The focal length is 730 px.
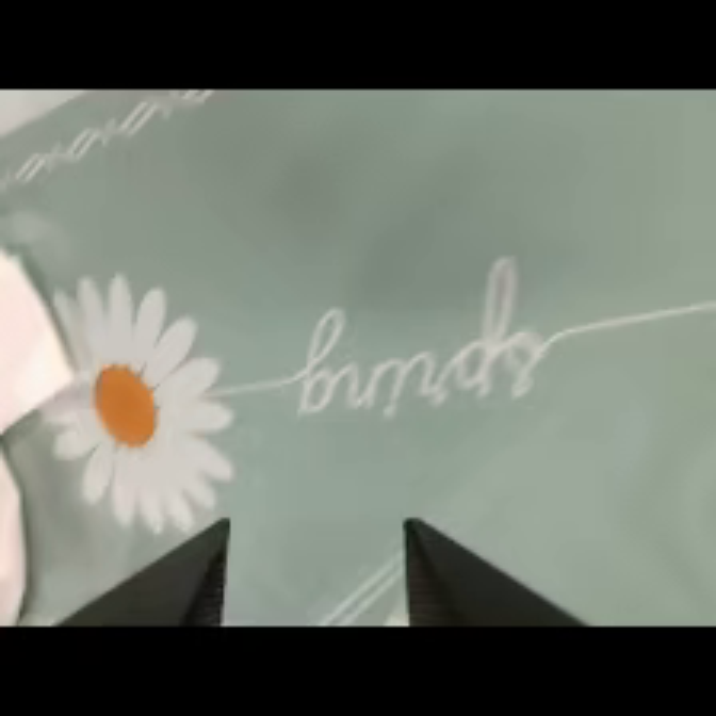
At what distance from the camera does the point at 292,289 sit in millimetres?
279

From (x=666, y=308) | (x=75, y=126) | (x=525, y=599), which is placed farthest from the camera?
(x=75, y=126)

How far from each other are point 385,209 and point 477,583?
0.479 feet

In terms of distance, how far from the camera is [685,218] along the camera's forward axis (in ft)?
0.676

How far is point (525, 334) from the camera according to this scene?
0.236 m

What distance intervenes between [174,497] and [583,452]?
0.183 m

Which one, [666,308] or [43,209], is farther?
[43,209]

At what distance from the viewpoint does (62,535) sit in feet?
1.273

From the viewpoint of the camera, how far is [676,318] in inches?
8.40

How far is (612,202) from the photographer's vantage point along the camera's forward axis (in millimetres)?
214

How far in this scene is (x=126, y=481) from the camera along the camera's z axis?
35.1 cm

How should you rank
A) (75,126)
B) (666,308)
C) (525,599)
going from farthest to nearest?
(75,126) → (666,308) → (525,599)

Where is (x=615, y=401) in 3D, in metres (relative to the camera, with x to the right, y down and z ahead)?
(0.094, 0.001, 0.227)

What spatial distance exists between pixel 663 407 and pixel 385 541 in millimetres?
112

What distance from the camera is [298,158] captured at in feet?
0.874

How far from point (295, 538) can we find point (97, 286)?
143 millimetres

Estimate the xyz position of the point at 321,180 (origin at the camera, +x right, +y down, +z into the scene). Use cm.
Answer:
(0.4, -7.8, 26.4)

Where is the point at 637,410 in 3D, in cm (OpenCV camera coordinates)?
(10.0, 0.4, 22.5)

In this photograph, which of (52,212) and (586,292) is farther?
(52,212)

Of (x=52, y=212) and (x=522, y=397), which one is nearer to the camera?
(x=522, y=397)

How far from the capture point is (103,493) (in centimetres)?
36.2

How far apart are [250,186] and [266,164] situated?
0.011 meters

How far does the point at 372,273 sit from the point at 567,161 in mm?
74
